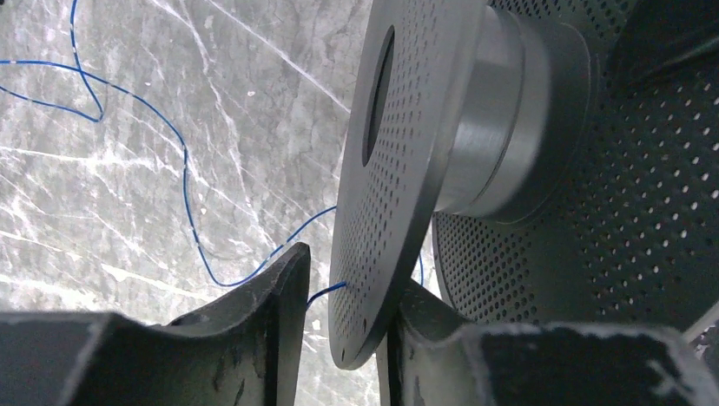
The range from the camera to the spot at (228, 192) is 10.8 inches.
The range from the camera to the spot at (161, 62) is 10.3 inches.
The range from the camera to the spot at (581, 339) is 1.3 inches.
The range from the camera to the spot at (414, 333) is 2.7 inches.
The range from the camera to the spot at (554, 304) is 4.6 inches.
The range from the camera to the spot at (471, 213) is 5.6 inches.
